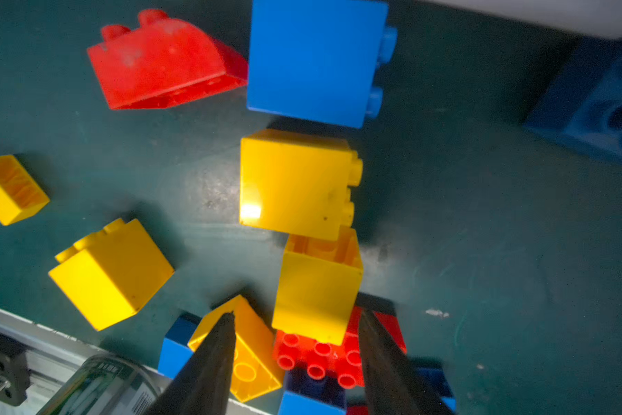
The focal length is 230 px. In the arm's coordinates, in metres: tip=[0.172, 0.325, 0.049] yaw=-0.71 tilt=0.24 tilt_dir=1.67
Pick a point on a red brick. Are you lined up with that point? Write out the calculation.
Red brick: at (317, 353)
Spot straight below the gripper: (292, 307)
Gap right in the image ≈ 0.011 m
Gap up in the image ≈ -0.036 m
Image right, in the arm's axes = (cos(yaw), sin(yaw)) = (cos(-0.71), sin(-0.71)) = (0.758, -0.652)
Image up, in the arm's axes = (-sin(yaw), cos(yaw)) = (0.652, 0.758)
Move = gap right × image right + gap up × image up = 0.011 × (0.758, -0.652) + (-0.036) × (0.652, 0.758) = (-0.015, -0.034) m
Goal = tip + move = (0.172, 0.325) + (-0.015, -0.034) = (0.157, 0.291) m
Length of the move = √((-0.015)² + (-0.034)²) = 0.037 m
Lined up (within 0.02 m)? 0.037 ≥ 0.02, so no
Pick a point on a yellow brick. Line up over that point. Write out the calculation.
Yellow brick: at (317, 286)
Spot straight below the gripper: (292, 307)
Gap right in the image ≈ 0.010 m
Gap up in the image ≈ 0.011 m
Image right, in the arm's axes = (cos(yaw), sin(yaw)) = (cos(-0.71), sin(-0.71)) = (0.758, -0.652)
Image up, in the arm's axes = (-sin(yaw), cos(yaw)) = (0.652, 0.758)
Move = gap right × image right + gap up × image up = 0.010 × (0.758, -0.652) + 0.011 × (0.652, 0.758) = (0.015, 0.002) m
Goal = tip + move = (0.172, 0.325) + (0.015, 0.002) = (0.187, 0.327) m
Length of the move = √(0.015² + 0.002²) = 0.015 m
Lined up already (within 0.02 m)? 0.015 < 0.02, so yes
